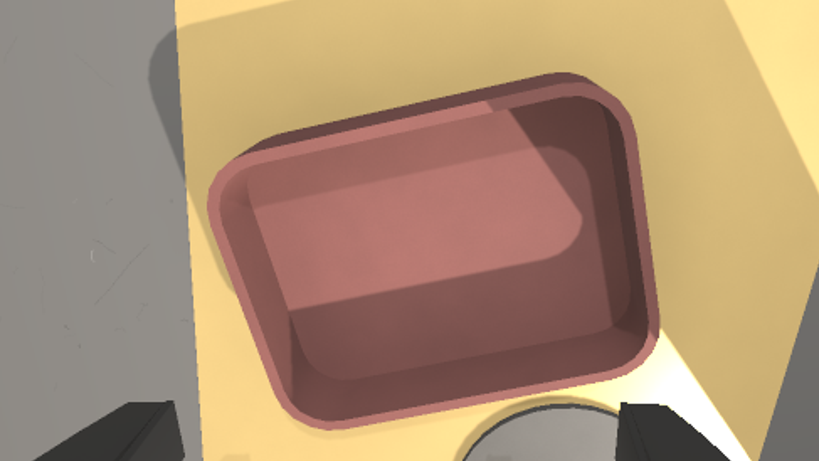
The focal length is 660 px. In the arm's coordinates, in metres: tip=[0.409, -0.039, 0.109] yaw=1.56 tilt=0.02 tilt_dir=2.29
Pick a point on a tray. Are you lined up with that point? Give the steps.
Tray: pixel (443, 253)
Where the gripper would land: (431, 237)
Offset right in the picture ≈ 0.005 m
Offset up in the picture ≈ -0.007 m
Picture right, in the arm's axes = (cos(yaw), sin(yaw)) = (cos(1.56), sin(1.56)) = (0.011, 1.000)
Picture up, in the arm's axes = (-sin(yaw), cos(yaw)) = (-1.000, 0.011)
Move = offset right × picture right + offset up × picture up = 0.005 × (0.011, 1.000) + (-0.007) × (-1.000, 0.011) = (0.007, 0.005) m
New position = tip + move = (0.409, -0.039) + (0.007, 0.005) = (0.416, -0.034) m
Length of the move = √(0.007² + 0.005²) = 0.009 m
Lined up (within 0.02 m)? 0.009 < 0.02, so yes
